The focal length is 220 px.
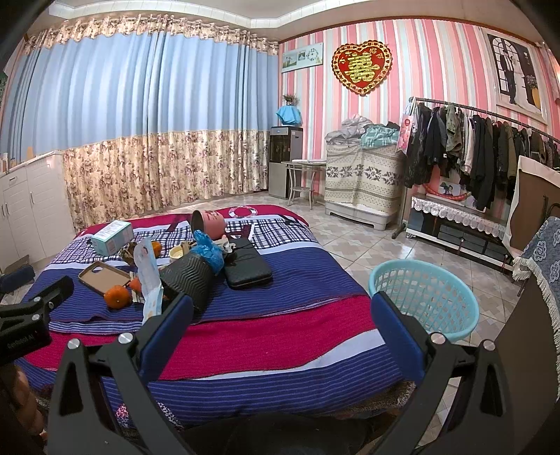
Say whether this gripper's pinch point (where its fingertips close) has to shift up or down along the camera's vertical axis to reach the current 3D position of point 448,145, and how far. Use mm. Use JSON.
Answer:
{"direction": "up", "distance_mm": 738}

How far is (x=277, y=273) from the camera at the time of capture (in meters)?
0.394

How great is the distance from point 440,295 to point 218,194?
285.6 centimetres

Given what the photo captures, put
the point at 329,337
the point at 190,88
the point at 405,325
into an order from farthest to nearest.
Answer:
the point at 190,88 > the point at 329,337 > the point at 405,325

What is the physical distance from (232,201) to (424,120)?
2431mm

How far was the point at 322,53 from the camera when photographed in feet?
7.232

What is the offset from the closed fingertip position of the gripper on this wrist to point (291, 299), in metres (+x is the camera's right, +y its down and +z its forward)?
(0.016, 0.073, 0.196)

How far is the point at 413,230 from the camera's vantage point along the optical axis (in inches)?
70.58

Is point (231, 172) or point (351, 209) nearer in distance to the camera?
point (351, 209)

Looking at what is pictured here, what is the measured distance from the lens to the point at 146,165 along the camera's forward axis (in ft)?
6.700

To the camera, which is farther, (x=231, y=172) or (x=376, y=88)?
(x=231, y=172)

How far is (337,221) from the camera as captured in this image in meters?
2.208

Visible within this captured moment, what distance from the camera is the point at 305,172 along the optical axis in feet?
9.372

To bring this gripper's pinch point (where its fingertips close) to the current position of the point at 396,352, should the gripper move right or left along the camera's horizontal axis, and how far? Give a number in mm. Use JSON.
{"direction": "right", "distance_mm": 50}

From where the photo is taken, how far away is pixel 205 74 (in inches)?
82.83

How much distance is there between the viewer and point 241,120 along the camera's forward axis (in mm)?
2696

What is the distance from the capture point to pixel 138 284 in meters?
0.287

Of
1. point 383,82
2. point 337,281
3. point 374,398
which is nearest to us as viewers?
point 374,398

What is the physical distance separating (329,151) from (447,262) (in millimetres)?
1609

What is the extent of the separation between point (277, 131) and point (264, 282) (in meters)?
2.876

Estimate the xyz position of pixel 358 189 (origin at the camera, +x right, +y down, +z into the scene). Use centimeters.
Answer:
(77.7, -39.7, 203.3)

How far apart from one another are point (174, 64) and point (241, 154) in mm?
1596

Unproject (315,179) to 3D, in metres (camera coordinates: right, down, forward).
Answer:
(0.464, -0.673, 2.833)

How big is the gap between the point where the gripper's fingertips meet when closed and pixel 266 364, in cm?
15.2

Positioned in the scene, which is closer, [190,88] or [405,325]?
[405,325]

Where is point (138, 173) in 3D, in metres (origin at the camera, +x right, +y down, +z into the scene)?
(-1.619, -0.639, 2.005)

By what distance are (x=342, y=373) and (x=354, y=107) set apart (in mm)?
2760
